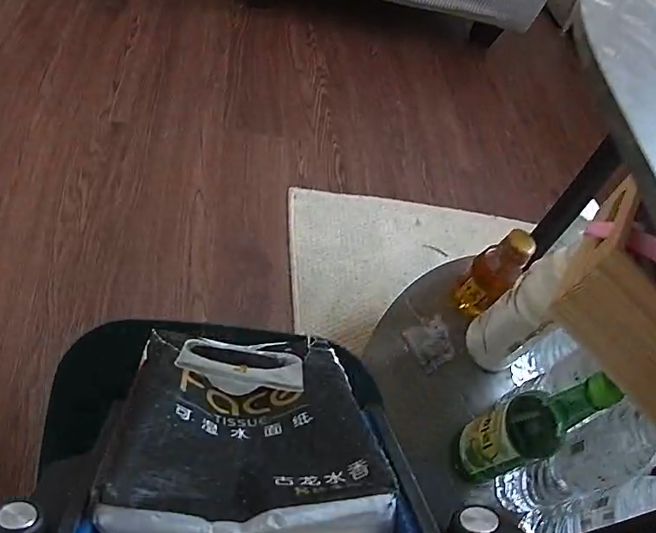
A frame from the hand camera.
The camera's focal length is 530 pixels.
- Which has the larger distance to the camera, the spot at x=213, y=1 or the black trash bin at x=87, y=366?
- The spot at x=213, y=1.
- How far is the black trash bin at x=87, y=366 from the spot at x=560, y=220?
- 46.2 centimeters.
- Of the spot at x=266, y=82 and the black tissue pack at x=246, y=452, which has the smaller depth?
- The black tissue pack at x=246, y=452.
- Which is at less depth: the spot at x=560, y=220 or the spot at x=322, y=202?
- The spot at x=560, y=220.
